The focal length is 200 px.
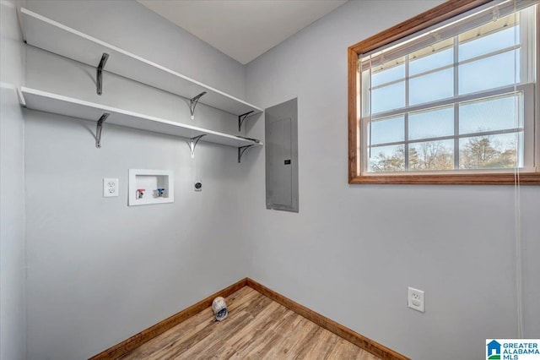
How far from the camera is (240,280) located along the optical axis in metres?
2.28

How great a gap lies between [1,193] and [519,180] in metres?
2.15

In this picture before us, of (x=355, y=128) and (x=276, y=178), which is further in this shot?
(x=276, y=178)

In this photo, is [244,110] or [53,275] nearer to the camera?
[53,275]

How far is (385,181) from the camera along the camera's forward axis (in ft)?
4.46

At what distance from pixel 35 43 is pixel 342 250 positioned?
231 cm

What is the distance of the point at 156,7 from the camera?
5.13 ft

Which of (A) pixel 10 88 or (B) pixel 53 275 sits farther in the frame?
(B) pixel 53 275

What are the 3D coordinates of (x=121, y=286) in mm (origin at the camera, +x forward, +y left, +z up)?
(1435, 1058, -752)

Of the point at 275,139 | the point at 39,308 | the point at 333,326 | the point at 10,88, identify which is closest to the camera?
the point at 10,88

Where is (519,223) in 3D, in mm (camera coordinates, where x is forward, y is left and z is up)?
(970, -1198, -209)

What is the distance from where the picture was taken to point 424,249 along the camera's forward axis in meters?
1.22

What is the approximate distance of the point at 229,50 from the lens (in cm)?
210

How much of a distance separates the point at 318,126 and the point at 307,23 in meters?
0.91

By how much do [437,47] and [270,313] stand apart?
2.37 metres

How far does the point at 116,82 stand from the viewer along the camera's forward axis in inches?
56.5

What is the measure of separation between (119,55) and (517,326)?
102 inches

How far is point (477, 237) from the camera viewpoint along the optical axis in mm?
1069

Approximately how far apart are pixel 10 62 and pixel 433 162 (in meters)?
2.17

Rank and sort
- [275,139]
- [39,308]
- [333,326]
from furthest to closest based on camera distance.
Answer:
[275,139] > [333,326] > [39,308]

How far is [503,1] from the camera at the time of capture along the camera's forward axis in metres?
1.03

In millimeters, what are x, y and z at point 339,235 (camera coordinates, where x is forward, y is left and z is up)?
(1588, -547, -434)

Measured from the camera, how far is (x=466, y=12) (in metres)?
1.11
